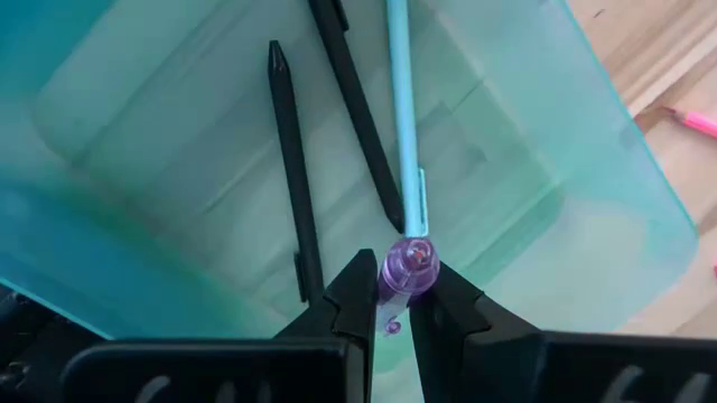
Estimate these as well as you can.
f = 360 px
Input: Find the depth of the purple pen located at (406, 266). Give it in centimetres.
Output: 8.3 centimetres
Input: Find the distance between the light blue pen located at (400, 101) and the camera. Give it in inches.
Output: 6.9 inches
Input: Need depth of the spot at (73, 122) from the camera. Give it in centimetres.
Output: 15.6 centimetres
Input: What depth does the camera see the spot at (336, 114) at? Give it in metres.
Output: 0.177 metres
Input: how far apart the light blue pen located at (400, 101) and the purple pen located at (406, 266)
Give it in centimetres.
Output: 11.3 centimetres
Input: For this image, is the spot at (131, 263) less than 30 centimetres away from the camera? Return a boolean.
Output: true
